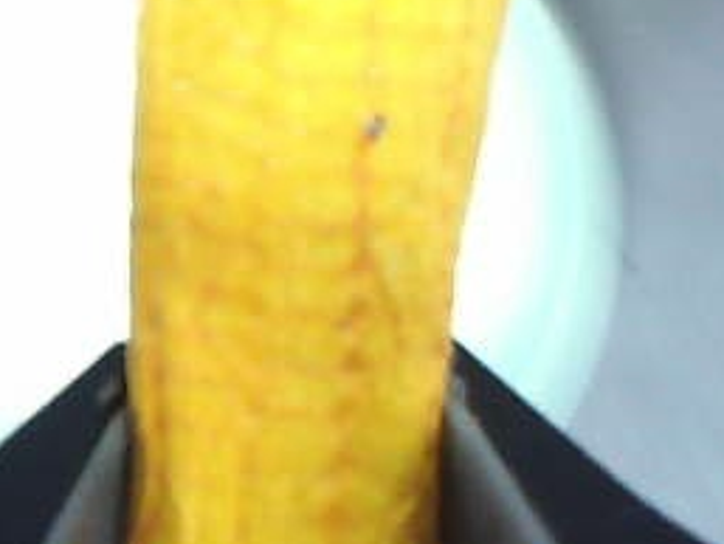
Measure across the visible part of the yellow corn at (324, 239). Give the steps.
Real size ≈ 2.7 cm
Endpoints: (134, 231), (458, 246)
Size in pixels = √((458 - 134)² + (246 - 231)²) = 324 px
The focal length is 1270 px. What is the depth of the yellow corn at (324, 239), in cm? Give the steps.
Depth = focal length · real size / size in pixels = 1270 · 2.7 / 324 = 10.6 cm
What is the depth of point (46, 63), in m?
0.329
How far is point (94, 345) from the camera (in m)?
0.339
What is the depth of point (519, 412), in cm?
11.2
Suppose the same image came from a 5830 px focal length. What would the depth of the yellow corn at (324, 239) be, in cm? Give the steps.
Depth = focal length · real size / size in pixels = 5830 · 2.7 / 324 = 48.6 cm
